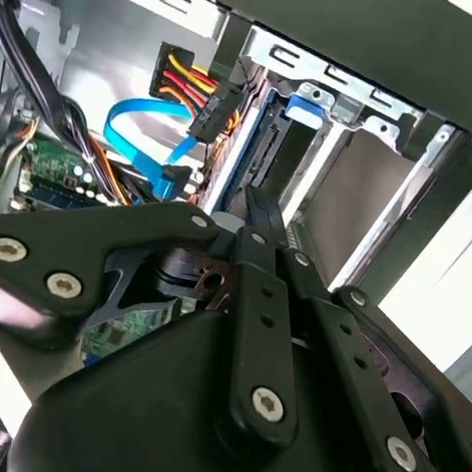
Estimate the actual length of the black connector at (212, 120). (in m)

0.024 meters

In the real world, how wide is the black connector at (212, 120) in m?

0.011 meters

